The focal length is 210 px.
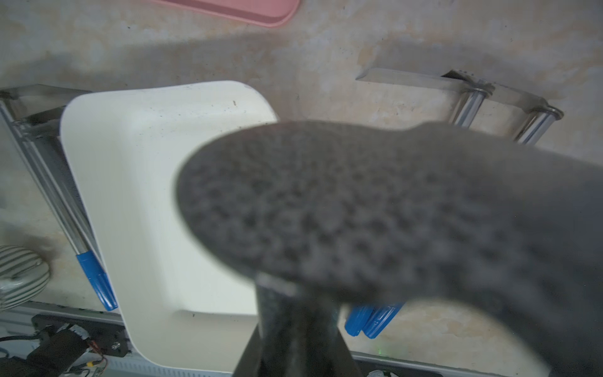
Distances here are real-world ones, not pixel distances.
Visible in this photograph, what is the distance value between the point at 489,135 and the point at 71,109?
18.44 inches

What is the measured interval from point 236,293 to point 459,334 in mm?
374

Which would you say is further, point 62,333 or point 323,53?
point 62,333

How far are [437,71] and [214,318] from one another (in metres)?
0.471

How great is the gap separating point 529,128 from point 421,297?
11.67 inches

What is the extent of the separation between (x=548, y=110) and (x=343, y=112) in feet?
0.688

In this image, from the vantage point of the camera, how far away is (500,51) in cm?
23.5

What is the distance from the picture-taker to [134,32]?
0.905ft

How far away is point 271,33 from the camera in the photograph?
25.7 centimetres

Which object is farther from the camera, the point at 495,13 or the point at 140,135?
the point at 140,135

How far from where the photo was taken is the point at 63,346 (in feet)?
1.302

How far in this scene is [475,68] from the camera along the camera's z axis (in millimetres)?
242

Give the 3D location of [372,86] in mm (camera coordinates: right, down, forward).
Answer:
(92, -126, 259)

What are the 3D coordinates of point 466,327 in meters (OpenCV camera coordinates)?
(0.271, 0.195, 0.338)

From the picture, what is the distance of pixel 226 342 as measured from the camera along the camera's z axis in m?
0.341

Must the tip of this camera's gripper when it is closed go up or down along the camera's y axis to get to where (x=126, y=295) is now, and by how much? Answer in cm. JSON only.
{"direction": "down", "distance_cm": 8.3}

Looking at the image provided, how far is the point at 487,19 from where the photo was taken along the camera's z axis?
22.9cm

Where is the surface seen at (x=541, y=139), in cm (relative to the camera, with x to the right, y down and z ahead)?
(29.3, -6.5, 25.4)

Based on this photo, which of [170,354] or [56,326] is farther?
[56,326]

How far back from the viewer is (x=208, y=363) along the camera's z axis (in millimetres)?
319

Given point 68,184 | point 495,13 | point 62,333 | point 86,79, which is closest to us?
point 495,13

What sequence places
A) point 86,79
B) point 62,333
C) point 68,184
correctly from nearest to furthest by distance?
1. point 86,79
2. point 68,184
3. point 62,333

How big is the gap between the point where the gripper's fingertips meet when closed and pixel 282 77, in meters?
0.259

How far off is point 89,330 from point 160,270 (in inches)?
8.90

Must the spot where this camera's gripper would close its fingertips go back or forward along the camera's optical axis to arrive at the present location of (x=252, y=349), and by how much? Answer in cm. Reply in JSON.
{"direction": "back", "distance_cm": 2.2}

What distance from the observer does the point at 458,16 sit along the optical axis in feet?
0.758

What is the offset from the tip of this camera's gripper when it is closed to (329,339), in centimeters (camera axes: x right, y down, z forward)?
(0.9, -0.9, -2.9)
